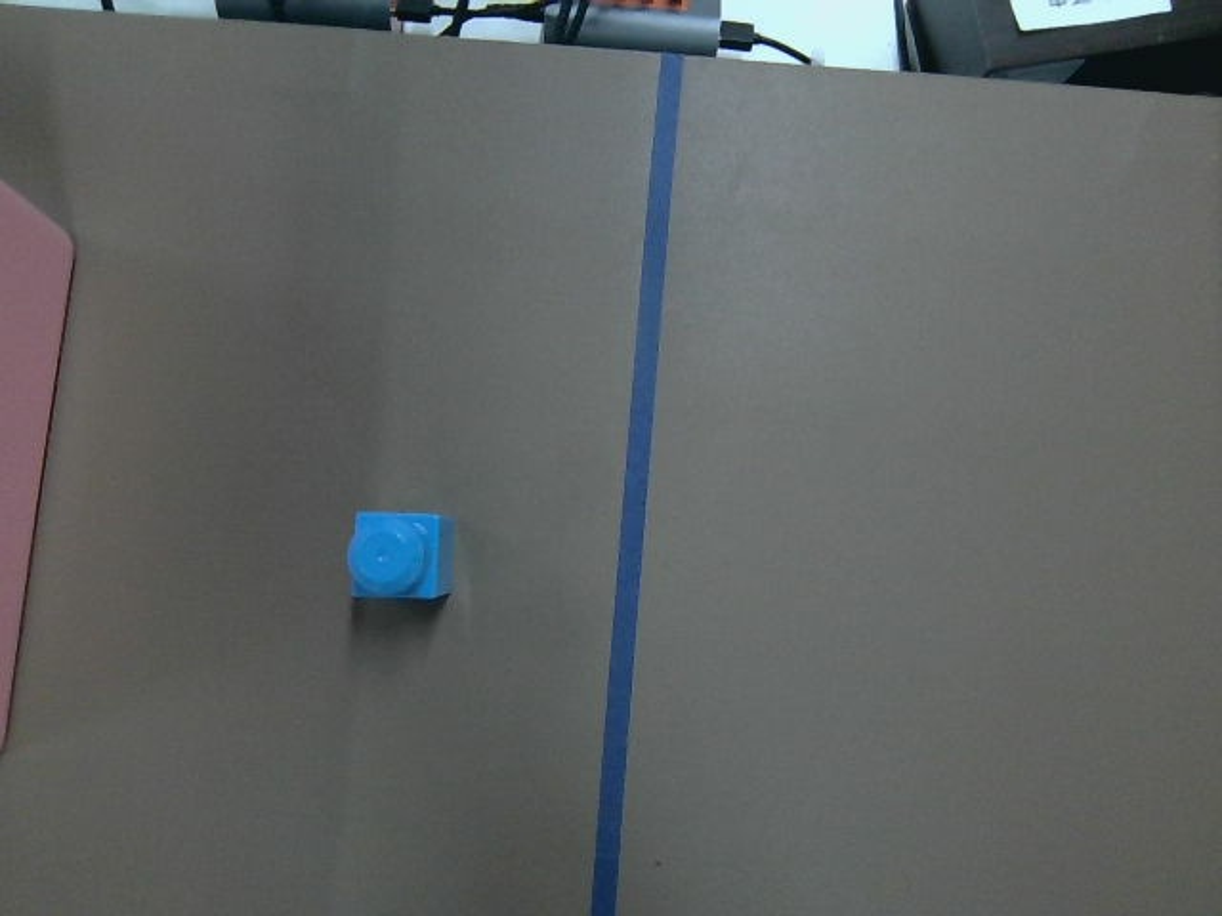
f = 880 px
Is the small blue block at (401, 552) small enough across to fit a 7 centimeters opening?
yes
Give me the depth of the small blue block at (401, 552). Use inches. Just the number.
12.2
